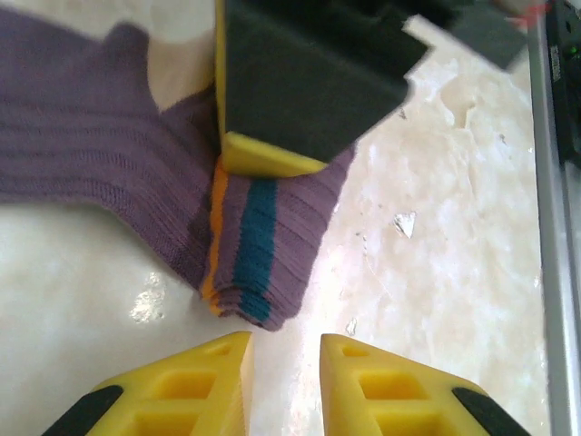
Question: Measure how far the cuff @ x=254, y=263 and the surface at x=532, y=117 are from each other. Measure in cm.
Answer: ~27.2 centimeters

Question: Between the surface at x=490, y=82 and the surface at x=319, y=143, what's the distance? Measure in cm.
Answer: ~22.2 centimeters

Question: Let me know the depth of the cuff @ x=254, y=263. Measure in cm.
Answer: ~10.7 centimeters

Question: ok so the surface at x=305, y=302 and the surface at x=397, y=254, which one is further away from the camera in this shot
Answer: The surface at x=397, y=254

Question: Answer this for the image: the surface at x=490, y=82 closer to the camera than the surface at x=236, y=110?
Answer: No

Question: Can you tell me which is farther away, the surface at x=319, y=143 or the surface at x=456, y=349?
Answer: The surface at x=456, y=349

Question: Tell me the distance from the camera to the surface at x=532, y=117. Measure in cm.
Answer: ~27.0 centimeters

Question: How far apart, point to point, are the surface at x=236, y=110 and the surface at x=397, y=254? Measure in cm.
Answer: ~11.3 centimeters

